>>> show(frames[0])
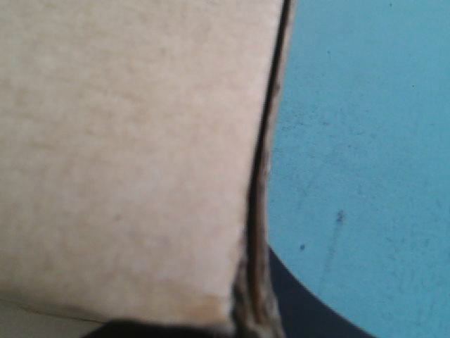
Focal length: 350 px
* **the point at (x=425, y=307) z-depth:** 24.7 centimetres
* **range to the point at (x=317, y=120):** 28.8 centimetres
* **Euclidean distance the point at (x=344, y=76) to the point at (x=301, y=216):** 13.3 centimetres
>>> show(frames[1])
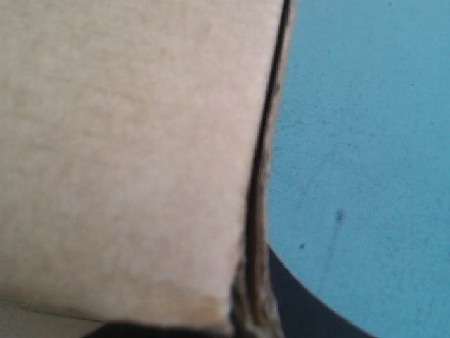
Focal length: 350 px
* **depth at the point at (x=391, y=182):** 27.7 centimetres
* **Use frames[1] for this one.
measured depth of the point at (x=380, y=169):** 27.9 centimetres
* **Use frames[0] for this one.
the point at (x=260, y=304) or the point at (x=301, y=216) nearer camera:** the point at (x=260, y=304)
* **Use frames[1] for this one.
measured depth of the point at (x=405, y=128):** 29.5 centimetres
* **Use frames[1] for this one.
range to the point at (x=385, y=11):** 33.5 centimetres
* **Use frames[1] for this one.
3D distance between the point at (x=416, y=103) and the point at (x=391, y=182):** 8.1 centimetres
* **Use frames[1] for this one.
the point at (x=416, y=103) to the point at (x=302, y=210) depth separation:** 4.5 centimetres
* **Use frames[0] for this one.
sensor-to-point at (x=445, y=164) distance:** 28.8 centimetres
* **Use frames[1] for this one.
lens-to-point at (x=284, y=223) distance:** 25.6 centimetres
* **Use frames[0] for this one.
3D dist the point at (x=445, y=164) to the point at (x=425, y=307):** 11.5 centimetres
